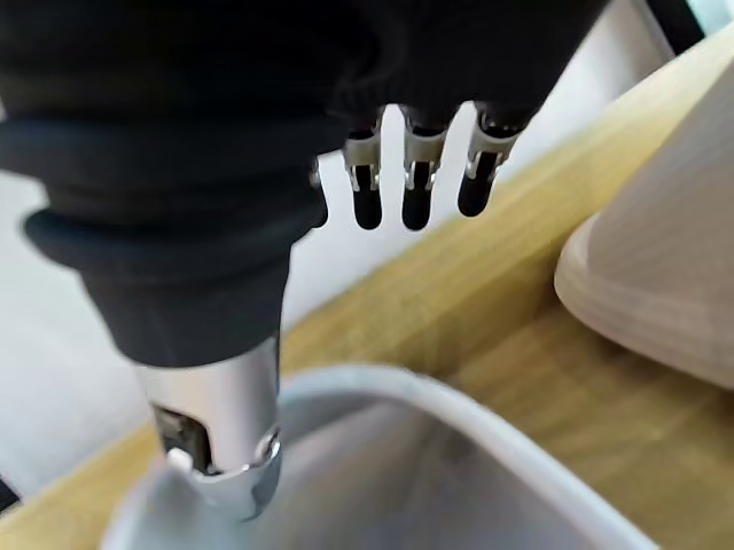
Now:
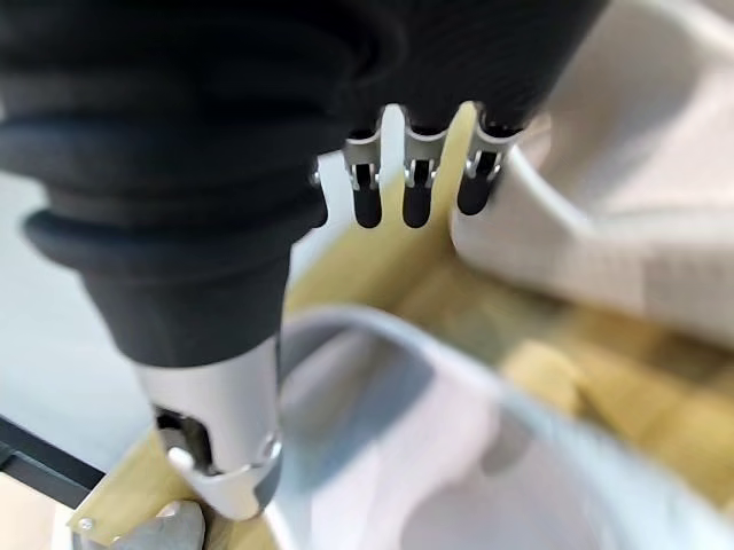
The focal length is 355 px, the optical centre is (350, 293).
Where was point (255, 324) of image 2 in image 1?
on the gripper
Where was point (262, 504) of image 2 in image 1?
on the gripper
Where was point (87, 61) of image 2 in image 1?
on the gripper
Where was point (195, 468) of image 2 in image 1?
on the gripper
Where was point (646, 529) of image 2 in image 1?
out of view
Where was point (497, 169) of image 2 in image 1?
on the gripper
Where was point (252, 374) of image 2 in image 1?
on the gripper
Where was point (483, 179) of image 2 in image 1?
on the gripper
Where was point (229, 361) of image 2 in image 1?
on the gripper
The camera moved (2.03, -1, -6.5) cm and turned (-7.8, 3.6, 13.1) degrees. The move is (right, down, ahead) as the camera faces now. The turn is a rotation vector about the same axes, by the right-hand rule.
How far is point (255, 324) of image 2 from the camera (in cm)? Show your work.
In image 1: it moves with the camera, so can't triangulate
Depth ≈ 6.3 cm
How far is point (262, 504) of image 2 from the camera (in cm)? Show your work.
In image 1: it moves with the camera, so can't triangulate
Depth ≈ 8.4 cm
